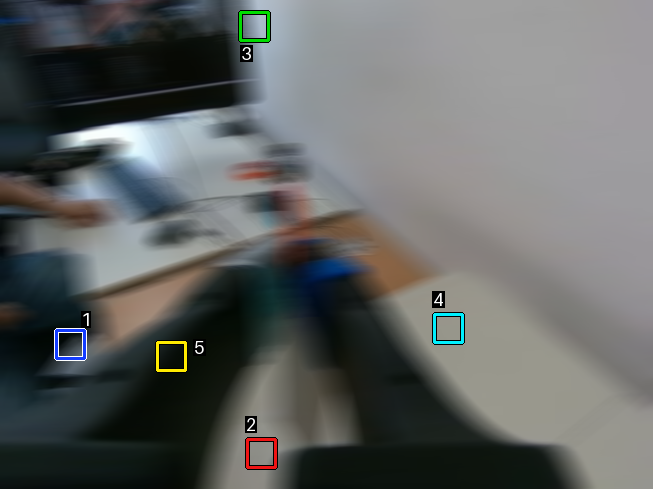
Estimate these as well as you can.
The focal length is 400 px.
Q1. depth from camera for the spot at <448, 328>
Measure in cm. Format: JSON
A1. {"answer_cm": 55.3}

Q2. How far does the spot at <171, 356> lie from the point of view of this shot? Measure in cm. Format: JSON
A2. {"answer_cm": 7.1}

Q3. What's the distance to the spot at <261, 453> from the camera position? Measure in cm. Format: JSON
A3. {"answer_cm": 36.8}

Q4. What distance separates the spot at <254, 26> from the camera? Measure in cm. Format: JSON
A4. {"answer_cm": 136.3}

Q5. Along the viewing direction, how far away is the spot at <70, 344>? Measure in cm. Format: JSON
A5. {"answer_cm": 117.8}

